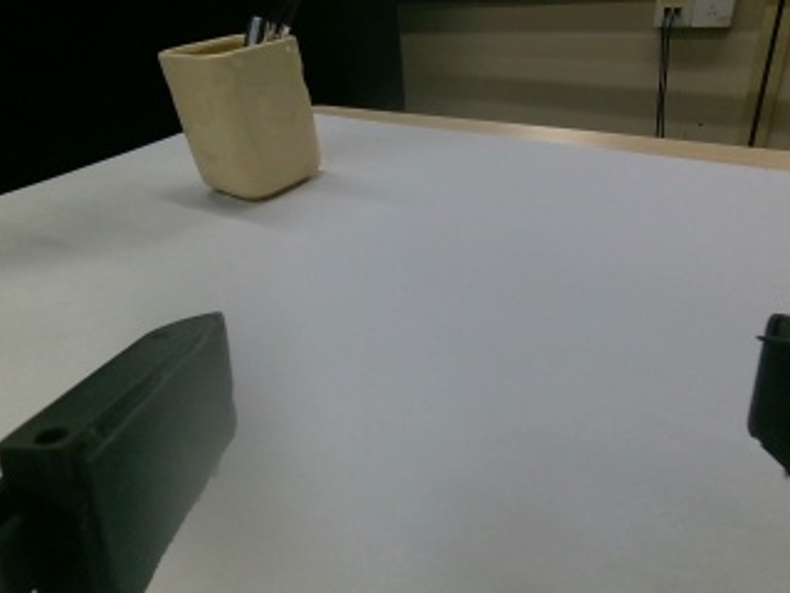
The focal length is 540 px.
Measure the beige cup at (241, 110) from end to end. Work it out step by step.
Real span ≈ 13.3 cm
Opposite edges: (225, 38), (261, 197)
Span in the image = √((261 - 225)² + (197 - 38)²) = 163 px
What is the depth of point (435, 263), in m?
0.31
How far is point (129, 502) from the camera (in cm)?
6.4
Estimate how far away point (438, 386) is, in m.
0.22
